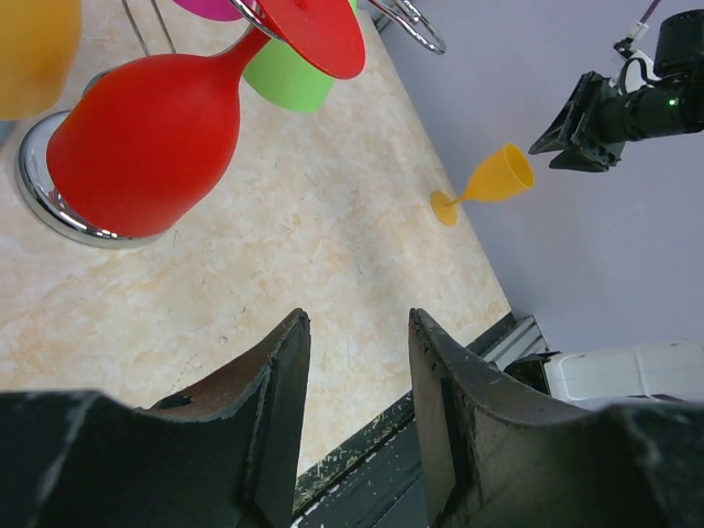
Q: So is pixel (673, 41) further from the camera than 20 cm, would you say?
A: Yep
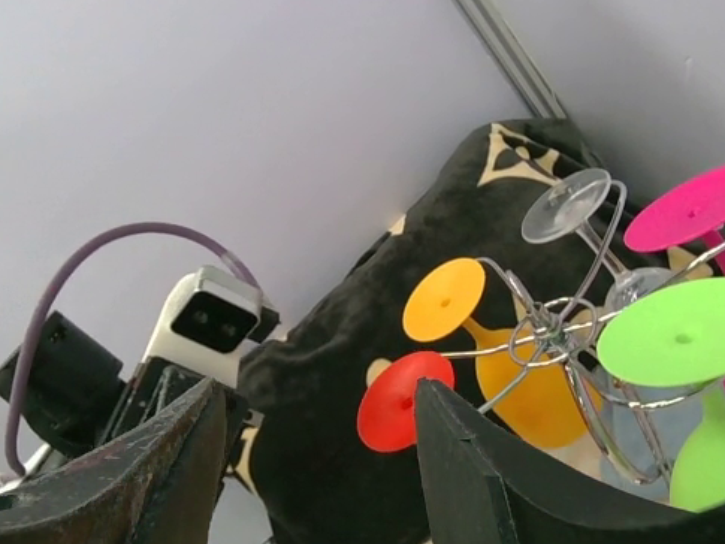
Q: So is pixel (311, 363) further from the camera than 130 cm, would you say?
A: Nope
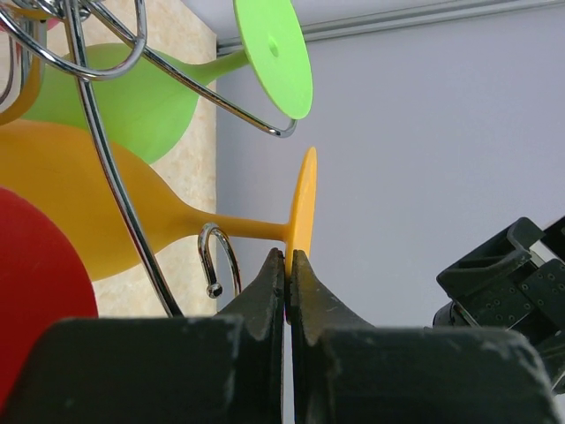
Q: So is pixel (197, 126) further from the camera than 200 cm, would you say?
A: Nope
